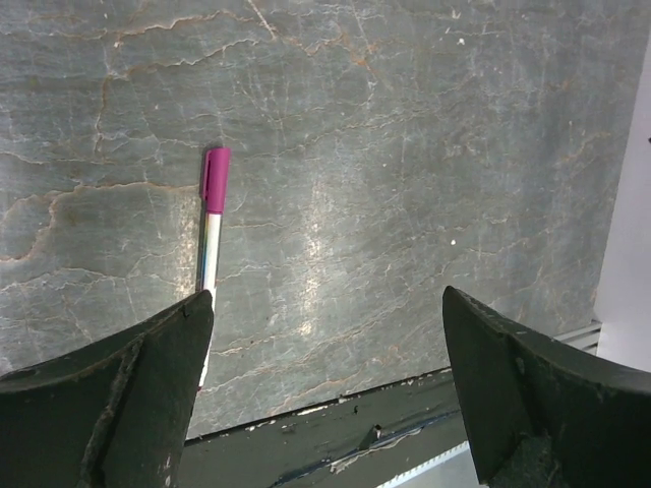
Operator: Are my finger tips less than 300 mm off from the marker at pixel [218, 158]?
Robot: Yes
